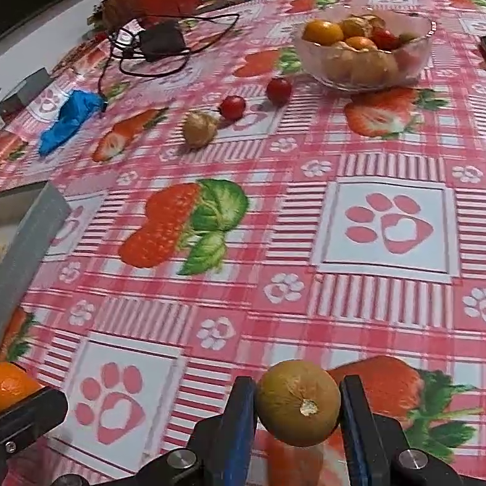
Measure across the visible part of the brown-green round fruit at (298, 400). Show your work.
True size ~ 2.6 cm
Endpoints: (298, 359), (298, 447)
Size in the image = 447 - 359 = 88 px
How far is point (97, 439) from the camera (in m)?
0.16
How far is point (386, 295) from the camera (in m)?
0.17
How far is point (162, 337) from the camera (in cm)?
18.6
